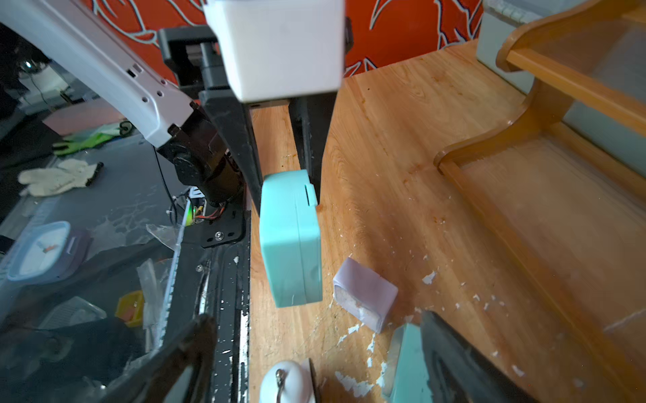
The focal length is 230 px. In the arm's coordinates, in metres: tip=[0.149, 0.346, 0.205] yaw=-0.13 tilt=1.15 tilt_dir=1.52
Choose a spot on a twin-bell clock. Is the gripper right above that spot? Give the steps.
Twin-bell clock: pixel (283, 380)
Spot straight below the gripper: (347, 366)
Offset right in the image ≈ -0.040 m
Offset up in the image ≈ -0.015 m
Image right, in the arm's axes = (cos(yaw), sin(yaw)) = (cos(-0.13), sin(-0.13)) = (0.992, -0.130)
Image up, in the arm's axes = (-sin(yaw), cos(yaw)) = (0.130, 0.992)
Move = offset right × image right + offset up × image up = -0.040 × (0.992, -0.130) + (-0.015) × (0.130, 0.992) = (-0.042, -0.010) m
New position = tip + move = (0.149, 0.346) + (-0.042, -0.010) = (0.107, 0.336) m
Distance to move = √((-0.042)² + (-0.010)²) = 0.043 m
Lined up (within 0.02 m)? 0.043 ≥ 0.02, so no
